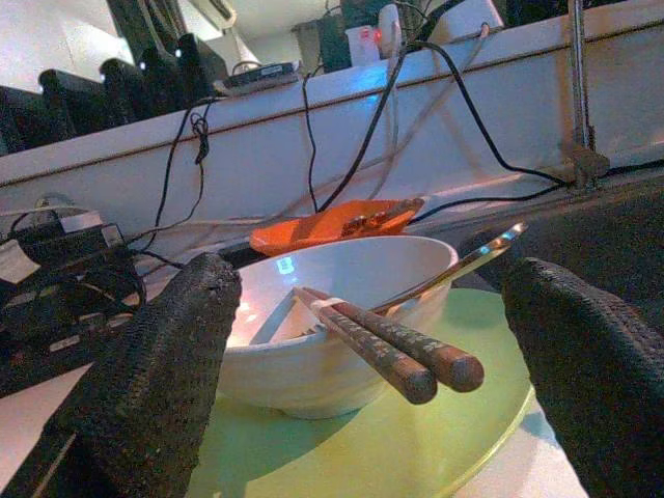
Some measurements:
I need to know which of the point at 161,74 and the point at 616,361 is farther from the camera.
A) the point at 616,361
B) the point at 161,74
=> B) the point at 161,74
I need to know which of the point at 176,481 and the point at 332,289 is farther from the camera.
A) the point at 176,481
B) the point at 332,289
=> B) the point at 332,289
How far into the scene is the point at 88,168, counting from the camera?
A) 133.5 cm
B) 64.2 cm
C) 30.9 cm
=> B) 64.2 cm
Work out how far the point at 356,64 is from the camera's viewpoint.
A) 37.3 cm
B) 22.1 cm
C) 63.0 cm
D) 106.5 cm
=> C) 63.0 cm
Estimate the distance between the camera and the point at 2,150.
A) 67.7 cm
B) 35.0 cm
C) 131.0 cm
D) 253.5 cm
=> A) 67.7 cm
